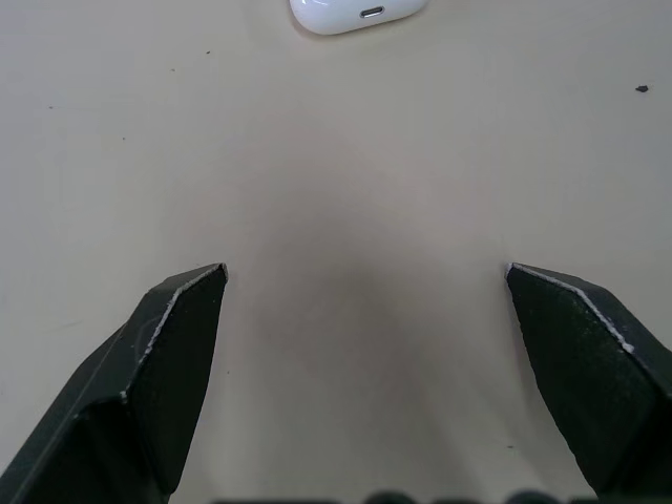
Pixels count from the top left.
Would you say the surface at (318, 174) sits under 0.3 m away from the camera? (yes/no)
yes

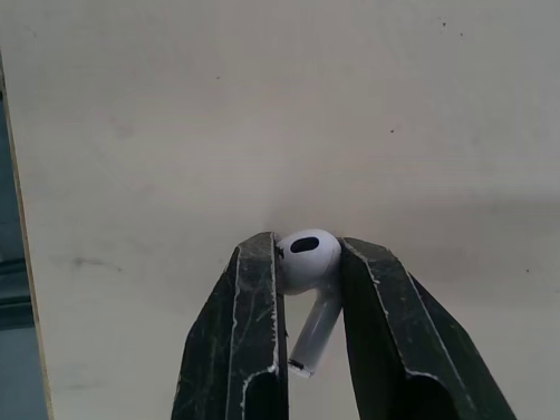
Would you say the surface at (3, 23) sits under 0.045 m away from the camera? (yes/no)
no

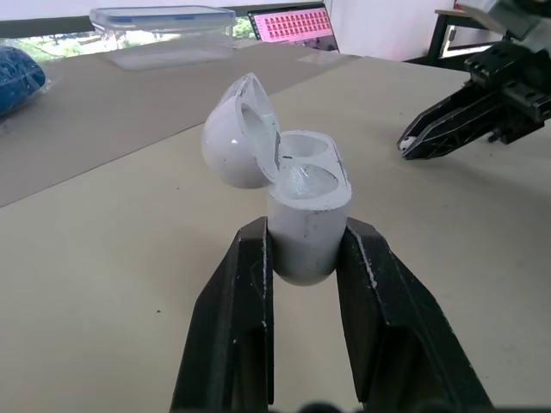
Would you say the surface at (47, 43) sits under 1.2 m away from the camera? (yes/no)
yes

